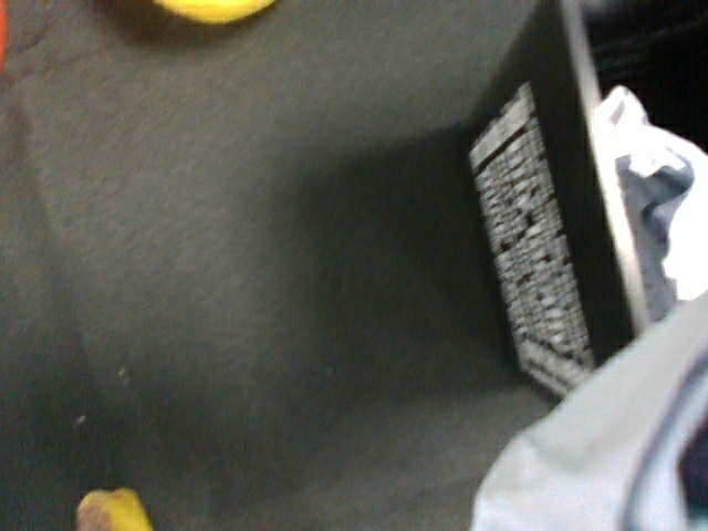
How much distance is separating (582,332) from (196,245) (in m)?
0.143

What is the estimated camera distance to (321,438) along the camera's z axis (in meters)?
0.236

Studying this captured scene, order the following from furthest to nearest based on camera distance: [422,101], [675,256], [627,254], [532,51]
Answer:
[422,101] > [675,256] > [532,51] > [627,254]

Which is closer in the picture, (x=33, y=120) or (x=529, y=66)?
(x=529, y=66)

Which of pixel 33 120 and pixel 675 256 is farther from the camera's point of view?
pixel 33 120

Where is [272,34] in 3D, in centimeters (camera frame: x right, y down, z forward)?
(-2.9, -8.1, 23.6)

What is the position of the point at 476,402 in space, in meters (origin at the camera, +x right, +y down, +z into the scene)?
(0.042, 0.047, 0.235)

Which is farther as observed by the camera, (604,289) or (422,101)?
(422,101)

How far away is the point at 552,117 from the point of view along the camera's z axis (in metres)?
0.128

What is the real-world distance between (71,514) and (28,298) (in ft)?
0.254

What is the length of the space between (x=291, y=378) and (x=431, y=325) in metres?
0.053

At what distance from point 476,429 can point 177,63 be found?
0.541ft

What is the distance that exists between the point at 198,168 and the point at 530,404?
14.2cm

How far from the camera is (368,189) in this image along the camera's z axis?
23.6 centimetres

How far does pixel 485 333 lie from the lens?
9.26 inches

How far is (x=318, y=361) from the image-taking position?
236 mm

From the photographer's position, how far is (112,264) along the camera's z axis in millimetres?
237

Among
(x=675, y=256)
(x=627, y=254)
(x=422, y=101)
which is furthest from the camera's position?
(x=422, y=101)

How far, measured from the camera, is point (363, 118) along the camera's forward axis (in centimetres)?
23.6

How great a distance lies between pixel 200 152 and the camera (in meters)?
0.236

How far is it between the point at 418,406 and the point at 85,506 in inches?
4.30

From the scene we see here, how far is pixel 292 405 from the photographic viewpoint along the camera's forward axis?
0.236 metres

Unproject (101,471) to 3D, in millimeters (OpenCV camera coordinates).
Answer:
(-89, 72, 237)
